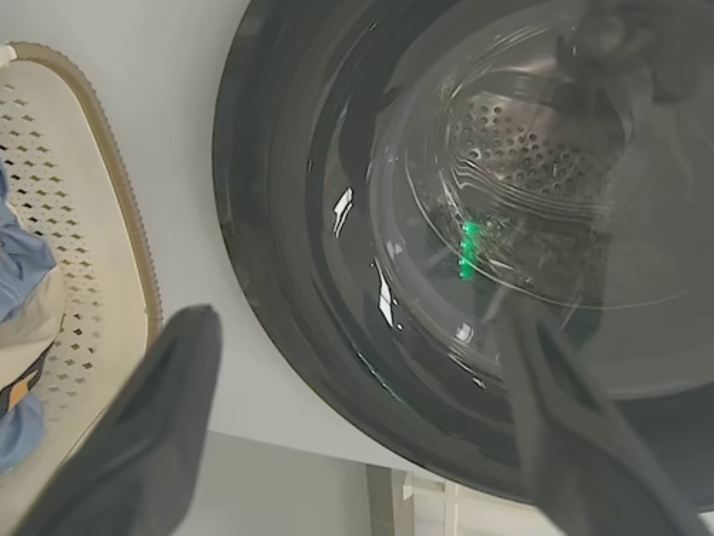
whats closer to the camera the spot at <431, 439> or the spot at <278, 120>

the spot at <278, 120>

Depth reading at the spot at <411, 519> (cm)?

~204.0 centimetres

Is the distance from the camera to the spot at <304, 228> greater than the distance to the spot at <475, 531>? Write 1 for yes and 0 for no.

0

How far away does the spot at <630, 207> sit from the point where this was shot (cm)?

~47.8 centimetres

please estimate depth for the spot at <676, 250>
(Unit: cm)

~47.6 centimetres

